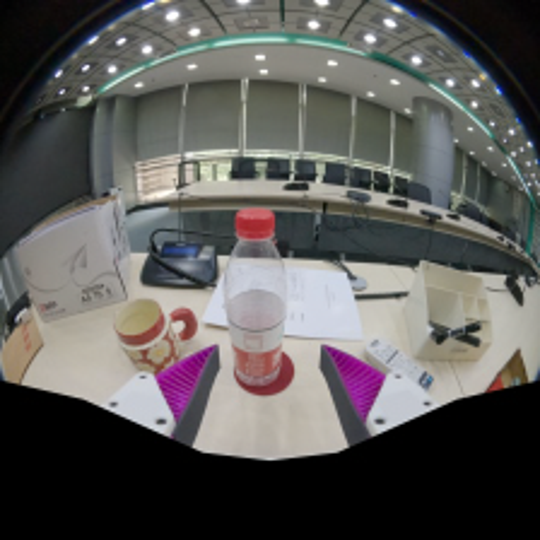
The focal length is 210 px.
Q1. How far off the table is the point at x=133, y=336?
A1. Its height is 9.1 cm.

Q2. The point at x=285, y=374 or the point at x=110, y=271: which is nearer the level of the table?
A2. The point at x=285, y=374 is lower.

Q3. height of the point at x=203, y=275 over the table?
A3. It's 2.5 cm up.

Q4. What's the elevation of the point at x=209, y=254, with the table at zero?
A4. It's 5.0 cm up.

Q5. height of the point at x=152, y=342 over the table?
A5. It's 7.3 cm up.

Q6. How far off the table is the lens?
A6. The camera is at 27.5 cm.

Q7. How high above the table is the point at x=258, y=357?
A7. It's 8.3 cm up.

